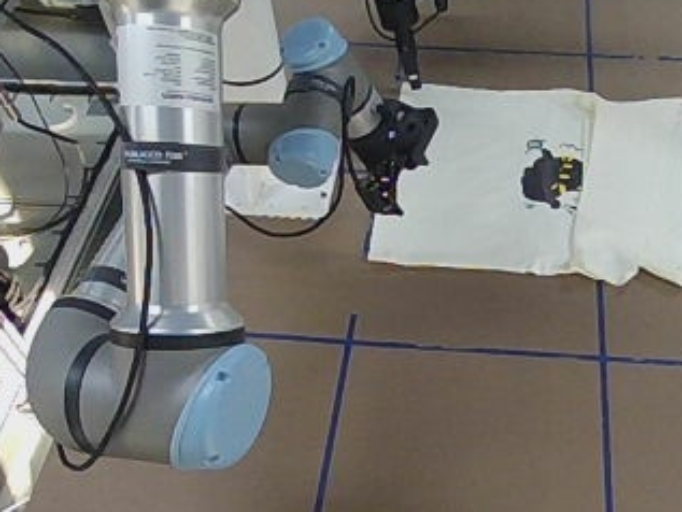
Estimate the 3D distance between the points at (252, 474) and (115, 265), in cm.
40.3
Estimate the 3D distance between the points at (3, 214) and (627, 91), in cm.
192.9
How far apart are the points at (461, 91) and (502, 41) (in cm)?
19.3
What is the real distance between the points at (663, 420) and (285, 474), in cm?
55.6
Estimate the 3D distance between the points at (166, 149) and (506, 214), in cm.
84.1
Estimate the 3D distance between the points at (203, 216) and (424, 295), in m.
0.656
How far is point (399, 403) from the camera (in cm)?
118.9
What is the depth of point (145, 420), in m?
0.681
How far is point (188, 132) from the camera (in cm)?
65.3
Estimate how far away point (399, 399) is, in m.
1.192
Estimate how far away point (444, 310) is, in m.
1.288
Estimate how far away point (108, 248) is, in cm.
82.7
